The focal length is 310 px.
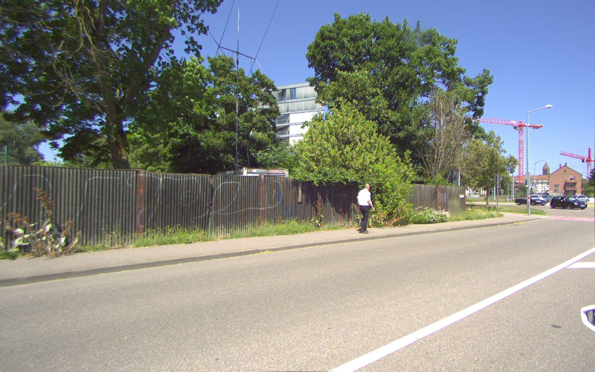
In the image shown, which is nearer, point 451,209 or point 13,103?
point 13,103

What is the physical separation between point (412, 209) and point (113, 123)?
15.6 metres

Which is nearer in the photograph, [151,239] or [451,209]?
[151,239]

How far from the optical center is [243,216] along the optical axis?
10.6 meters

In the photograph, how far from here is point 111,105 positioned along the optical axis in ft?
51.4

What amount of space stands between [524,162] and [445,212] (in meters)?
20.2

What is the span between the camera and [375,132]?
21272 millimetres

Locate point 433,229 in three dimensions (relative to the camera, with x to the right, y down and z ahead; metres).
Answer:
(5.73, 1.72, 13.10)

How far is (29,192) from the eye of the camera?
24.1ft

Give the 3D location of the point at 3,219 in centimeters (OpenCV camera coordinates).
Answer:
(-681, 69, 701)

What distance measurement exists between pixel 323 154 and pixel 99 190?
12059 mm

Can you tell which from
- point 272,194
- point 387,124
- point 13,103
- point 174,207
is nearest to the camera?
point 174,207

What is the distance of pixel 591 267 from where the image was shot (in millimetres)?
6211

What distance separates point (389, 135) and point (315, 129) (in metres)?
6.54

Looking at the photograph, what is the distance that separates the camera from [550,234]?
1140 cm

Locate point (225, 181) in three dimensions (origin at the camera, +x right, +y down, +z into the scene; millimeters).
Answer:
(-2487, -231, 10183)

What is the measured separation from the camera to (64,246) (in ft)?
23.5

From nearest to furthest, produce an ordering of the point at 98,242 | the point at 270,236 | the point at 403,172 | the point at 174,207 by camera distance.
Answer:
the point at 98,242
the point at 174,207
the point at 270,236
the point at 403,172

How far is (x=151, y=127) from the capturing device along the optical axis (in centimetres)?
1422

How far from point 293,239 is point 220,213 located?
8.76ft

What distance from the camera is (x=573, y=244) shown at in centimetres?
915

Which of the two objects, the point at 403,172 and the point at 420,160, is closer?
the point at 403,172

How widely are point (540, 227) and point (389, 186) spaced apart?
283 inches
